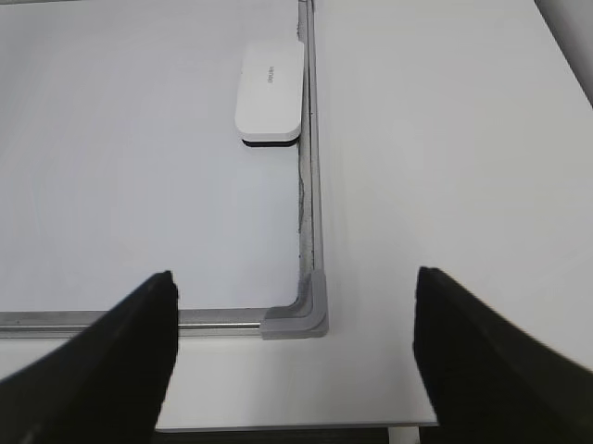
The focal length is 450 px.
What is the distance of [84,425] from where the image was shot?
72 mm

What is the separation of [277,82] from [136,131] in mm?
152

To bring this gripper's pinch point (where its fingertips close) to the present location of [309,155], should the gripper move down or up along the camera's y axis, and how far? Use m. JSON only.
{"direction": "up", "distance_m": 0.072}

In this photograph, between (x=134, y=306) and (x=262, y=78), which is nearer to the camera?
(x=134, y=306)

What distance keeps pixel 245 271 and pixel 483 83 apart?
32.7 cm

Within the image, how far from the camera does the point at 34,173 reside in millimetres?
434

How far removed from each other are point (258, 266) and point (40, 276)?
17.7 centimetres

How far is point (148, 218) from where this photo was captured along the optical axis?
399mm

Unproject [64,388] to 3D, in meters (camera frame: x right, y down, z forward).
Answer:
(-0.036, 0.028, 0.071)

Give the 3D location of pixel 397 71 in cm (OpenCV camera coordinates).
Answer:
(10.9, -14.8, 50.6)

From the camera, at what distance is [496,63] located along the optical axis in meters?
0.507

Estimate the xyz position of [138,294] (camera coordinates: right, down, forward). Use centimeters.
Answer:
(-3.6, 2.0, 10.3)

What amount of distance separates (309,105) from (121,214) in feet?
0.699

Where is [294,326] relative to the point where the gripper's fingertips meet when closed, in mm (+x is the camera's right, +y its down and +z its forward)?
(-2, 62, 207)

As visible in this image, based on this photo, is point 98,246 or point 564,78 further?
point 564,78

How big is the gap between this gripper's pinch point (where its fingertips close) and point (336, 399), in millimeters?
222

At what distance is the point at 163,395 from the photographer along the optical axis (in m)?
0.110

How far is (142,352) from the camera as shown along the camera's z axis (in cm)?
9.6

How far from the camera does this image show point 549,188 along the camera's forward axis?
406 millimetres

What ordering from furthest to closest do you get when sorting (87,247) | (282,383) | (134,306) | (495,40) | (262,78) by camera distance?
(495,40) > (262,78) > (87,247) > (282,383) > (134,306)

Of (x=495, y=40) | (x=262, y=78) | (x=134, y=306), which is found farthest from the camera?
(x=495, y=40)

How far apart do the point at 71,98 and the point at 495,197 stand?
442 millimetres

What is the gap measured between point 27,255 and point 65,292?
2.14 inches

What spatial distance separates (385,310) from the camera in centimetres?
34.8

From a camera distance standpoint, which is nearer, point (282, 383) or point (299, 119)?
point (282, 383)

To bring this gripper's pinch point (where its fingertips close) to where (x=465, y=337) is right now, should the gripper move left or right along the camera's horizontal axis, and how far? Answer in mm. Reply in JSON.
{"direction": "right", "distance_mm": 33}

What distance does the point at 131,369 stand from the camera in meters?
0.091
